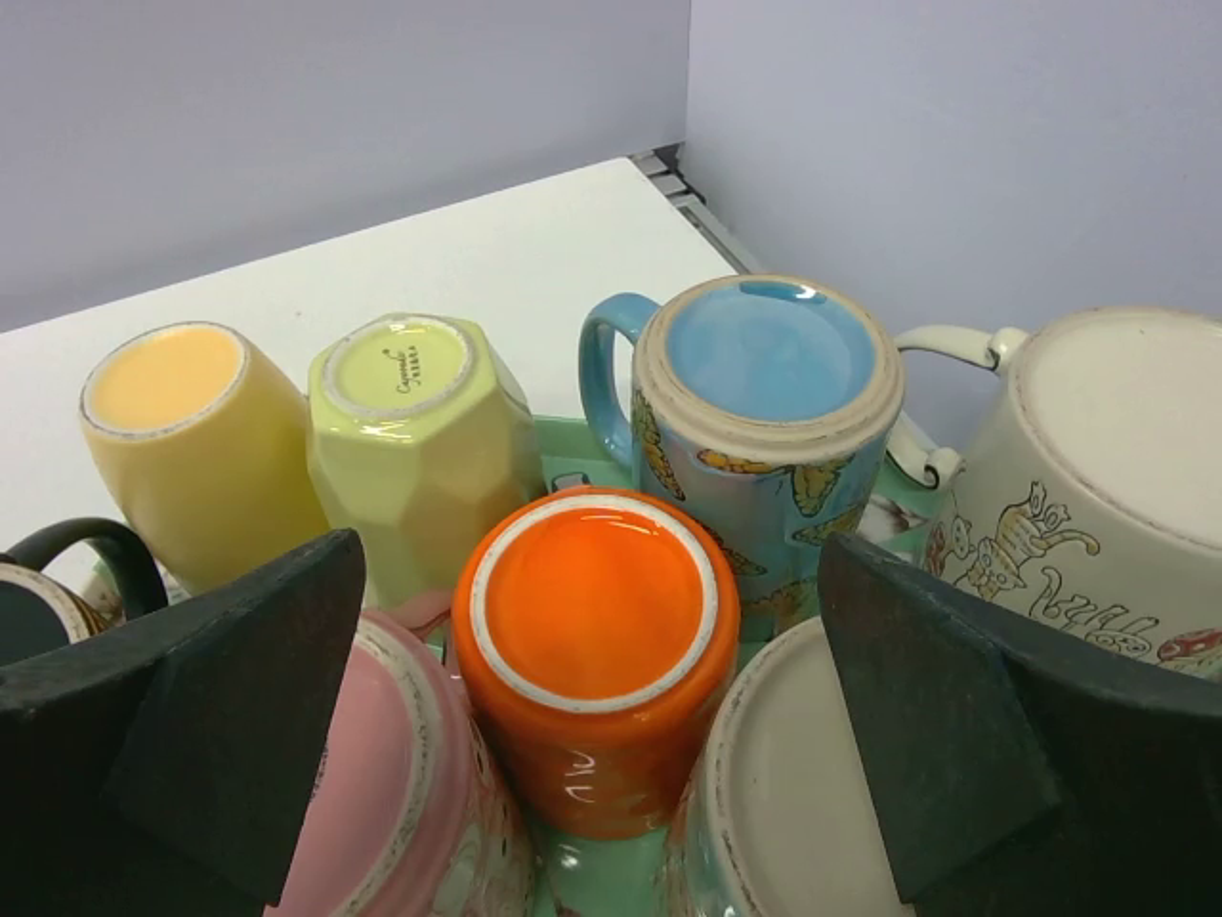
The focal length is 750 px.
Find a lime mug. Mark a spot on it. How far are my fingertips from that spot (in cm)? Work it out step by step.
Where the fingertips would meet: pixel (592, 551), depth ≈ 14.9 cm
Lime mug: pixel (411, 411), depth ≈ 23.0 cm
Forward = object depth - fingertip depth = 23.0 - 14.9 = 8.1 cm
Right of the fingertips ≈ -5.7 cm
Down from the fingertips ≈ -3.2 cm
Total distance = √(forward² + right² + down²) = √(8.1² + (-5.7)² + (-3.2)²) = 10.4 cm
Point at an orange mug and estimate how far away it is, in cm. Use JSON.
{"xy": [596, 621], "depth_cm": 20.5}
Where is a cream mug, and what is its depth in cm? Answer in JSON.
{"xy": [812, 803], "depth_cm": 12.2}
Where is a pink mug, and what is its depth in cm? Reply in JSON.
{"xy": [373, 803], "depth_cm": 14.8}
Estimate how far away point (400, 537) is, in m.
0.259
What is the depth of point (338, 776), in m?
0.151
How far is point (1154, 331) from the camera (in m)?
0.232
